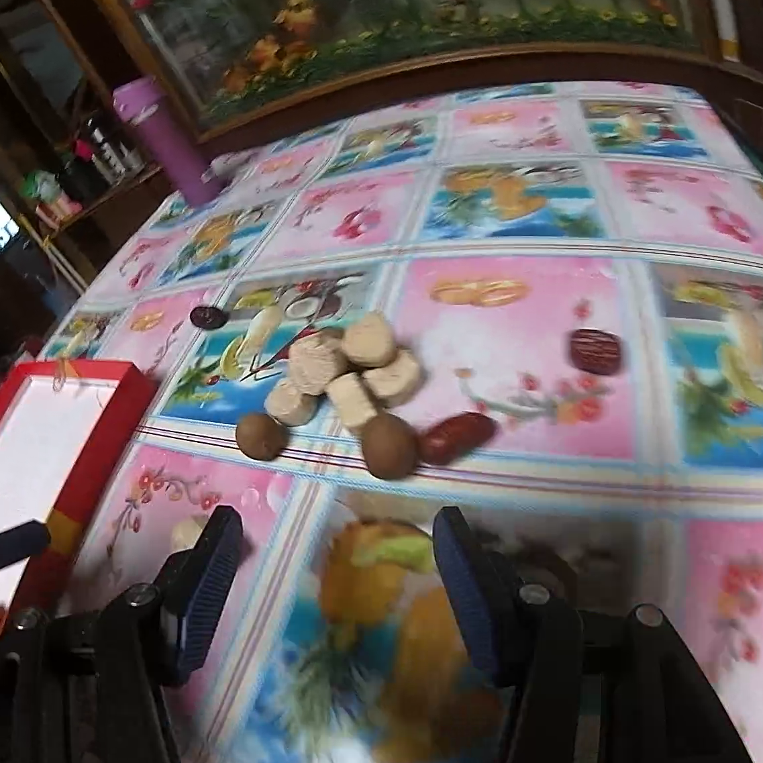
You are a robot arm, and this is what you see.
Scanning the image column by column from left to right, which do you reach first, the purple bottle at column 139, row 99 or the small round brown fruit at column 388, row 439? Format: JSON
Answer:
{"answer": "the purple bottle"}
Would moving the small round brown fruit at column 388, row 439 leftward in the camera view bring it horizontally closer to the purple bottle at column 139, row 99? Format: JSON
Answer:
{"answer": "yes"}
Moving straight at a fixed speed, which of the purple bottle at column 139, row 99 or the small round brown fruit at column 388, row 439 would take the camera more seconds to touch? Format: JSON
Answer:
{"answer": "the purple bottle"}
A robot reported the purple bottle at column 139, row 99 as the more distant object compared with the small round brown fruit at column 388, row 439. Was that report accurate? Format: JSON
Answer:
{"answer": "yes"}
